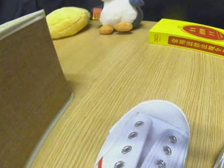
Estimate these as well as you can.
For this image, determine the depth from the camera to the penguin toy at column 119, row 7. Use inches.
19.9
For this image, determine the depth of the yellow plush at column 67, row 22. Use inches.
21.2
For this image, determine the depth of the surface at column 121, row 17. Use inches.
20.2
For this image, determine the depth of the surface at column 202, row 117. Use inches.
8.7
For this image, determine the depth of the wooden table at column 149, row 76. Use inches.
12.7
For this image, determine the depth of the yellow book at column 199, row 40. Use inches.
15.2
